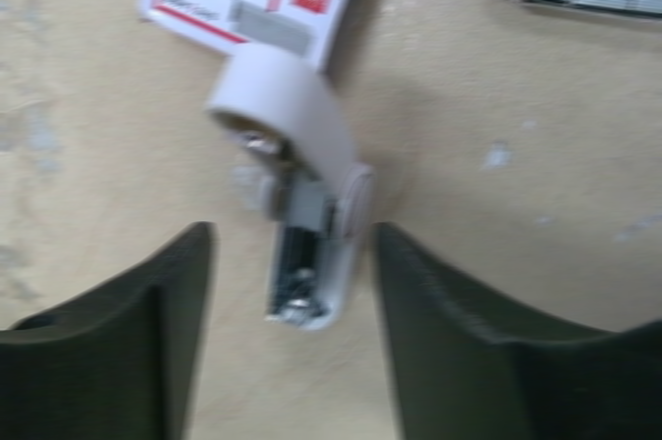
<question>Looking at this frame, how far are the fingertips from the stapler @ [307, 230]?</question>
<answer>0.5 cm</answer>
